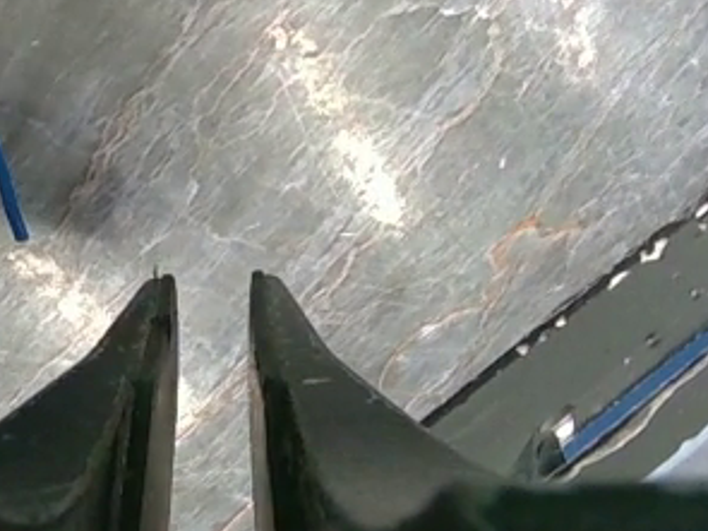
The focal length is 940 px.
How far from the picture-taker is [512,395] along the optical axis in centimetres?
25.7

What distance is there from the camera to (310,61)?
0.150 m

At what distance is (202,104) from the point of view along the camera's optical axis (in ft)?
0.470

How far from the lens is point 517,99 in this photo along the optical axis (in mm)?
185

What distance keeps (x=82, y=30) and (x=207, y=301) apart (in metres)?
0.062

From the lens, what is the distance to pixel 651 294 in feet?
0.868

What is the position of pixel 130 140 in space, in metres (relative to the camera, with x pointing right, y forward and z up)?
(-0.034, 0.140, 0.019)

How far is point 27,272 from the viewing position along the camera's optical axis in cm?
14.4

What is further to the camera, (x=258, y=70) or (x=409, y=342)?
(x=409, y=342)

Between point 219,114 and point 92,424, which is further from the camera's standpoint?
point 219,114

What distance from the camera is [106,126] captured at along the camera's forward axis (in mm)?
135

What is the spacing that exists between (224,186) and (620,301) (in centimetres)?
13.7

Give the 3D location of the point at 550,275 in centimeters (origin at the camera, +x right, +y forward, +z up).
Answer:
(4.6, 23.1, -0.2)

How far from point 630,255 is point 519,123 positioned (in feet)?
0.235

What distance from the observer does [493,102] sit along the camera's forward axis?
181mm

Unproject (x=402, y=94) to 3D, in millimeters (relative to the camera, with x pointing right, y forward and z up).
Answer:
(8, 166, 30)

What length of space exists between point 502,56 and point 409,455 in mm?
109

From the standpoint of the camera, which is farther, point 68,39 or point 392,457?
point 68,39

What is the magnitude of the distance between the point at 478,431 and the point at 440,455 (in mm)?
177

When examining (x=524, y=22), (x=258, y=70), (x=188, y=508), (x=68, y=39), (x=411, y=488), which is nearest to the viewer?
(x=411, y=488)

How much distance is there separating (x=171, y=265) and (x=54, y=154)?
34mm

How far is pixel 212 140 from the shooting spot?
0.488ft

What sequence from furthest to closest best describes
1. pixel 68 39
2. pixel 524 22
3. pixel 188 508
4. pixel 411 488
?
pixel 188 508 → pixel 524 22 → pixel 68 39 → pixel 411 488
